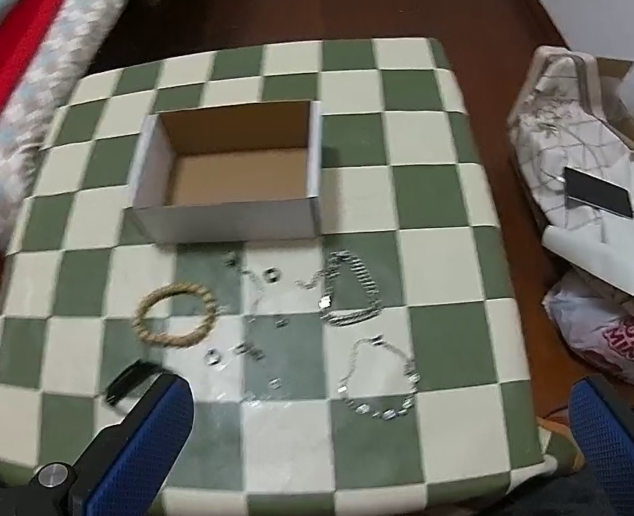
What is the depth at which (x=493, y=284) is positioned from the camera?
395 millimetres

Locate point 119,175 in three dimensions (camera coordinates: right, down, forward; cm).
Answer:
(-23.4, -9.4, 48.5)

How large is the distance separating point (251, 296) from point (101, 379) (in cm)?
16.9

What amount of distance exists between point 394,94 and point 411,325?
0.283 m

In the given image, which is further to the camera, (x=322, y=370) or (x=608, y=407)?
(x=322, y=370)

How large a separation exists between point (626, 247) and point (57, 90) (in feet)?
3.158

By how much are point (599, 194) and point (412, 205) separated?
482 mm

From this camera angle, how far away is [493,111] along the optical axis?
1.049 m

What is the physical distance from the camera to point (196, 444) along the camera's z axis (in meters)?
0.353

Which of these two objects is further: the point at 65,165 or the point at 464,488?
the point at 65,165

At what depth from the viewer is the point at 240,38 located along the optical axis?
1.232 m

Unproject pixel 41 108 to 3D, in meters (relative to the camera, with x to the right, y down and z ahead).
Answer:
(-0.432, -0.222, 0.570)

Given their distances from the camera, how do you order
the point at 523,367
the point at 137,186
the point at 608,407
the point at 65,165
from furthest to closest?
the point at 65,165 → the point at 137,186 → the point at 523,367 → the point at 608,407

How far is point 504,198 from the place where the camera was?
36.78 inches

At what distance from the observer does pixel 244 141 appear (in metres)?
0.467

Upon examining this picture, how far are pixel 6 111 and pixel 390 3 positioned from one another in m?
1.192

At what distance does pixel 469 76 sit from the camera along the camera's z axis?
43.71 inches

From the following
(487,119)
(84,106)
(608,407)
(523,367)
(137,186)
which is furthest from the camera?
(487,119)

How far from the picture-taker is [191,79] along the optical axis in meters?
0.545

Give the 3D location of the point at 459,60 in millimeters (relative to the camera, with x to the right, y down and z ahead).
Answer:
(390, -560, 1138)

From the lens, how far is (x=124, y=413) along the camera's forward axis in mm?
368

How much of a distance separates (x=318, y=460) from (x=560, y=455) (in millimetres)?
256

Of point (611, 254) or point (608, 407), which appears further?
point (611, 254)
